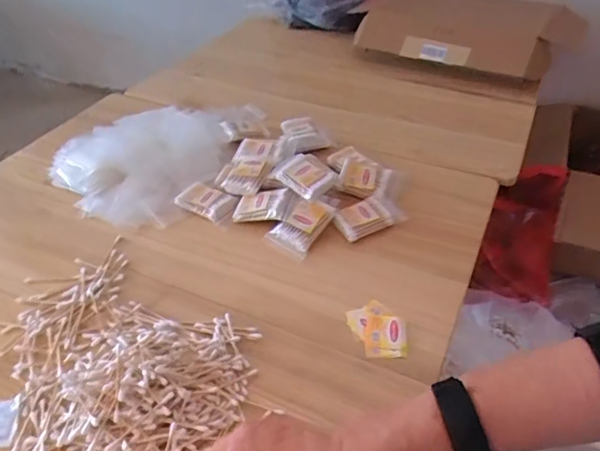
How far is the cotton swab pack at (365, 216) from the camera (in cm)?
67.6
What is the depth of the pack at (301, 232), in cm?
65.6
